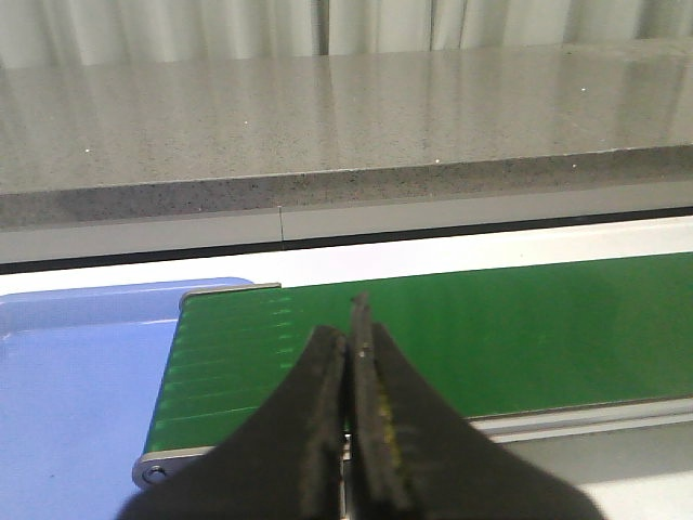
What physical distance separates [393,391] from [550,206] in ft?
1.936

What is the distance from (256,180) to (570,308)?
334mm

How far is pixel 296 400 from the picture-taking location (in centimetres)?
8.1

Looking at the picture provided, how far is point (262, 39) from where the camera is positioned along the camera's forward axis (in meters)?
1.063

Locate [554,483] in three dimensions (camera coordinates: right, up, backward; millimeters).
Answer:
(23, -28, -61)

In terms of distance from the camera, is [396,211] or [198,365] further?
[396,211]

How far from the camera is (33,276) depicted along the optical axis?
579mm

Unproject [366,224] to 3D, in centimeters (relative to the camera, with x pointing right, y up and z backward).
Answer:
(2.2, 1.3, -61.4)

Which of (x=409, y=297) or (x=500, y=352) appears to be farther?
(x=409, y=297)

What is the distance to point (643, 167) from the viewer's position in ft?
1.950

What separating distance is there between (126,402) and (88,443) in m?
0.040

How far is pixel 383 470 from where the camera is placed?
6.6 centimetres

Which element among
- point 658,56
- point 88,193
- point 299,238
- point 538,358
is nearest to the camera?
point 538,358

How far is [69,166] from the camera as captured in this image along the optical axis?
0.603m

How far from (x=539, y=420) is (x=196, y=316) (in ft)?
0.811

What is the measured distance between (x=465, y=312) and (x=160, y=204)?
1.142 feet

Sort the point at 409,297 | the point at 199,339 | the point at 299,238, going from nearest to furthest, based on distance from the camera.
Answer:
the point at 199,339 < the point at 409,297 < the point at 299,238

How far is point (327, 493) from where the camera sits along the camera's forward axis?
0.066 m

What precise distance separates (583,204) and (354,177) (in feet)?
0.898

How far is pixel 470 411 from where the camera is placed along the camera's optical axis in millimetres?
317

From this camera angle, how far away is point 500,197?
0.607m

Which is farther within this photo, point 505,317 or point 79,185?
point 79,185

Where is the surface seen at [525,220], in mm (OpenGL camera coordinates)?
(211, 18, -630)
